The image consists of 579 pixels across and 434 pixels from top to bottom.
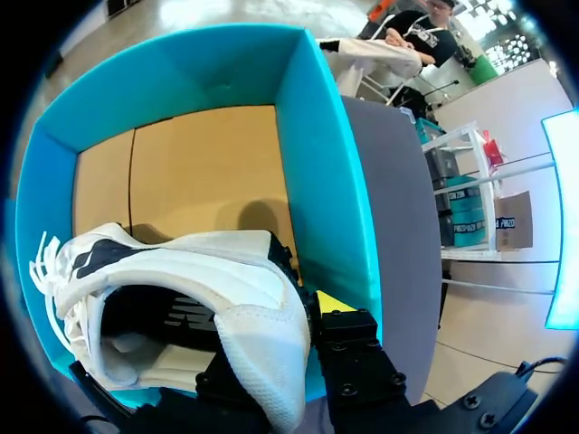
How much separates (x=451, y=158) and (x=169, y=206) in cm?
165.8

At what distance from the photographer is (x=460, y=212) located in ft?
2.982

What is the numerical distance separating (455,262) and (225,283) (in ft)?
6.351

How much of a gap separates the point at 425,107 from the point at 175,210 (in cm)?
222.5

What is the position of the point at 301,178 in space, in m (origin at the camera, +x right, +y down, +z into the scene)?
(0.000, -0.042, 0.180)

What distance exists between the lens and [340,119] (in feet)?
0.345

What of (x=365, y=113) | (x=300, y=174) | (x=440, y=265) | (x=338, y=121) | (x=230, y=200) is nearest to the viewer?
(x=338, y=121)

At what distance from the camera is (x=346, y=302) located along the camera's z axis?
131 millimetres

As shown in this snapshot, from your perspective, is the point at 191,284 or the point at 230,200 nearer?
the point at 191,284

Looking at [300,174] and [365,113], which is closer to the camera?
[300,174]

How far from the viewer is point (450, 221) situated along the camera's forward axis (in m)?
0.987

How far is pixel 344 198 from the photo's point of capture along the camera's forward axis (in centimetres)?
11.8

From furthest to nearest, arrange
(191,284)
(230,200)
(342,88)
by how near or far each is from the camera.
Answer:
(342,88)
(230,200)
(191,284)

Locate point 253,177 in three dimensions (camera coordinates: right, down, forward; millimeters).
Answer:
(-58, -54, 220)

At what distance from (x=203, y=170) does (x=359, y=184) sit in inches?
7.24

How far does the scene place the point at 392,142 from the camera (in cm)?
30.6

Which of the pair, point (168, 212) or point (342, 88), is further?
point (342, 88)

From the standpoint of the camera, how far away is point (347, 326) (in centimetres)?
7.3

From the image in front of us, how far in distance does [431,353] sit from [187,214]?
1.979ft

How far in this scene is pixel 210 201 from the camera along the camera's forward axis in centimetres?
20.2

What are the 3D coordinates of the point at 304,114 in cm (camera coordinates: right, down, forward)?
(0.2, -9.5, 14.8)

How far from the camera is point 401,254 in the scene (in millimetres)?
286

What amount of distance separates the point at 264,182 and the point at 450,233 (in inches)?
51.63
